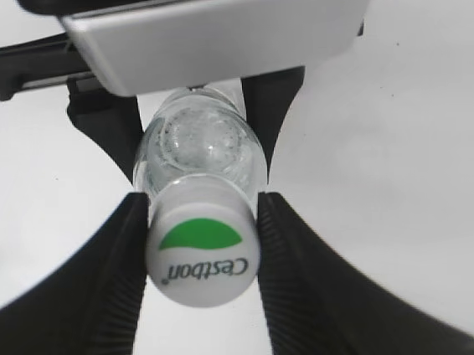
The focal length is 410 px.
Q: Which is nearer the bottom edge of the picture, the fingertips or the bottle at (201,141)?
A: the fingertips
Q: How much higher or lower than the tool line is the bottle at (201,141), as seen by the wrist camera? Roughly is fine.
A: up: 8 mm
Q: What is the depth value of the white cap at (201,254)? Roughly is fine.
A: 105 mm
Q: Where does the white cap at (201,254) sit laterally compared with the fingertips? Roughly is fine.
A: left: 1 mm
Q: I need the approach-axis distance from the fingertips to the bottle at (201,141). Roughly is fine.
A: 42 mm
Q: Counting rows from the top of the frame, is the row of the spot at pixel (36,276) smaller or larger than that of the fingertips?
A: larger
